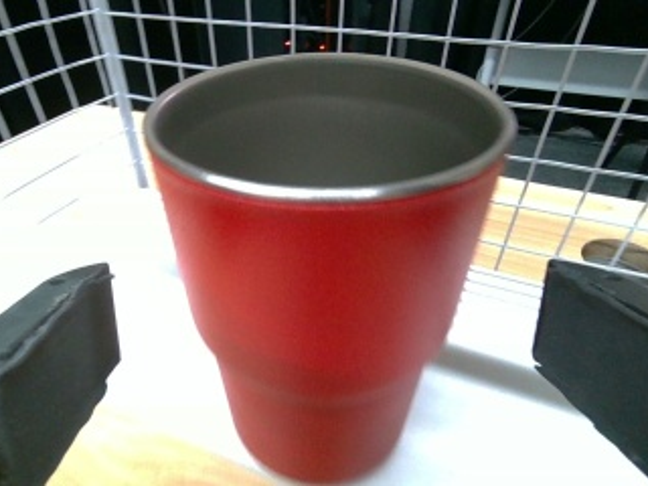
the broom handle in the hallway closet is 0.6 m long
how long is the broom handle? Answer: 0.6 m
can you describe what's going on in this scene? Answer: a red tumbler with a bare metal rim stands between two dark gripper fingers. it's on a white surface with some light wood showing, and there's a wire grid fence behind it. the background past the fence is mostly dark, with a couple of small red lights.
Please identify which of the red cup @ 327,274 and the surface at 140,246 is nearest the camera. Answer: the red cup @ 327,274
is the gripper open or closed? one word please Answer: open
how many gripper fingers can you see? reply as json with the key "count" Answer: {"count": 2}
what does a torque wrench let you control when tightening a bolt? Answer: how much torque is applied
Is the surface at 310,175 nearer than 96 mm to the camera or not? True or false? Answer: false
